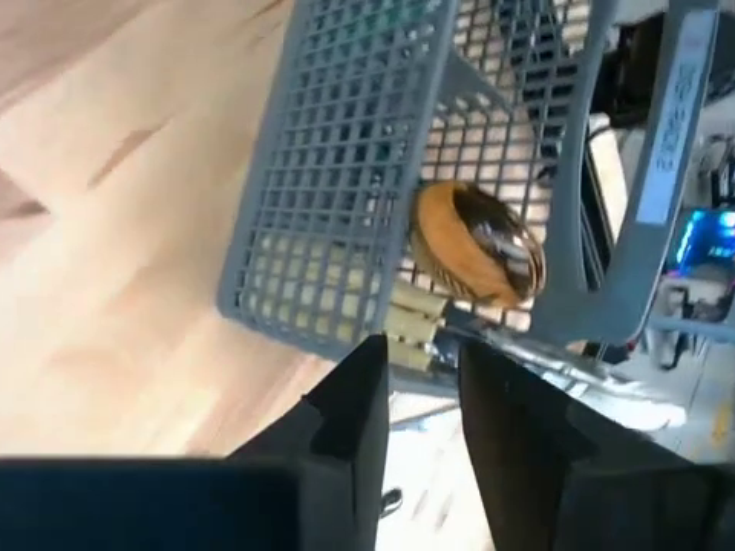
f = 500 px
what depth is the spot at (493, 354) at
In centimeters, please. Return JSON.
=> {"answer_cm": 9.4}
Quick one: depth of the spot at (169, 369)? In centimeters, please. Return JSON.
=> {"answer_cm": 27.5}
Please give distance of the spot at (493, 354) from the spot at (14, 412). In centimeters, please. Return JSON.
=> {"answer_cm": 23.1}
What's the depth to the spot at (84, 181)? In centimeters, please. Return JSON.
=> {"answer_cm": 23.5}
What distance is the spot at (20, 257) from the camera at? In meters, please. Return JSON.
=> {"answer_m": 0.221}
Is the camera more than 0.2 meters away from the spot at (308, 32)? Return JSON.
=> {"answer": true}
